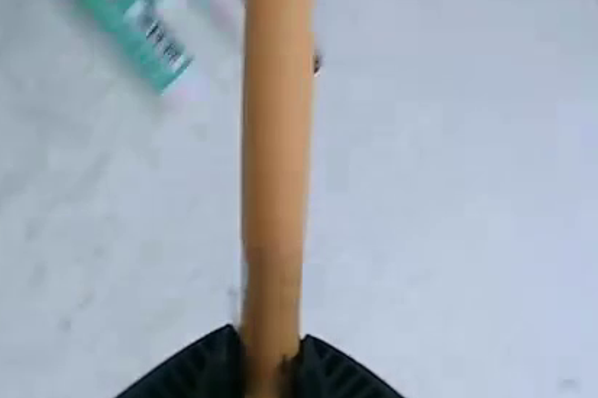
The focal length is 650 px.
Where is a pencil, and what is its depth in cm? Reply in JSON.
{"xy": [277, 133], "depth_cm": 11.4}
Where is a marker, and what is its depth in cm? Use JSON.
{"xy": [128, 5], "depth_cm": 27.7}
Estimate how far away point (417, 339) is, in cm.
38.0
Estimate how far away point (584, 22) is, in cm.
42.4
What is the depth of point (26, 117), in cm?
26.2
